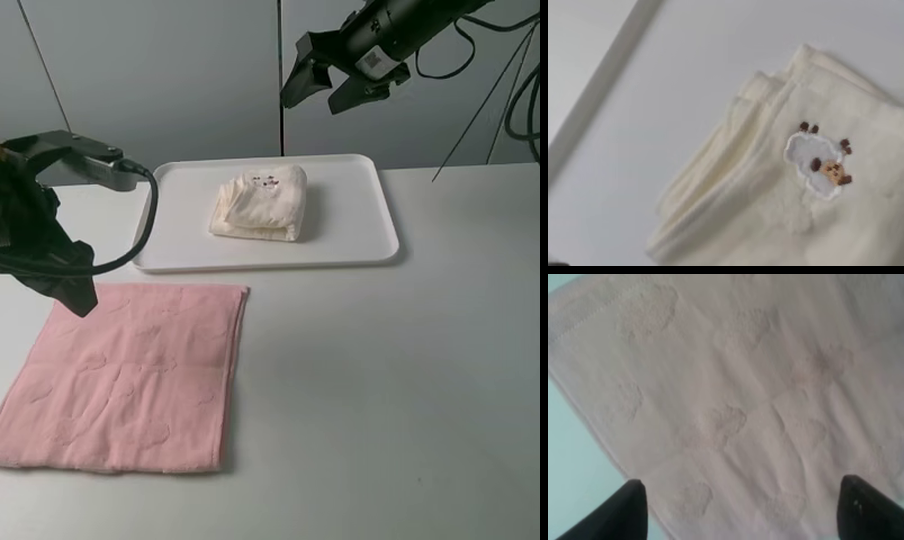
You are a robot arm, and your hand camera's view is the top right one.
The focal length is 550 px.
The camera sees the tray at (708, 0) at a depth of 383 millimeters.
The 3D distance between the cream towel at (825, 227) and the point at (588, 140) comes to 185 millimeters.
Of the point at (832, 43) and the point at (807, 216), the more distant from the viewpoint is the point at (832, 43).
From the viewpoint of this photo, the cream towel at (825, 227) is 271 millimeters away.
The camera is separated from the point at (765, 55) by 351 millimeters.
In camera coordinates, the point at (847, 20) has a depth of 336 millimeters.
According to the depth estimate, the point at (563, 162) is 379 millimeters from the camera.
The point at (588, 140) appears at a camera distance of 380 millimeters.
